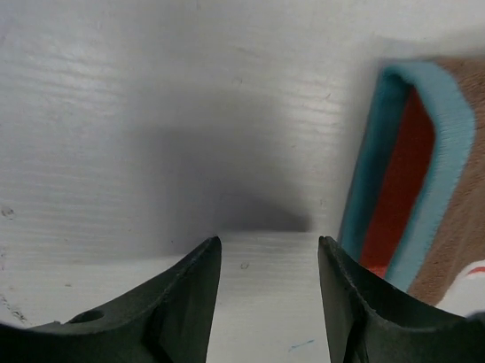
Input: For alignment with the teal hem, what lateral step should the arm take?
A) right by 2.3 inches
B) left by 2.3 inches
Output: A
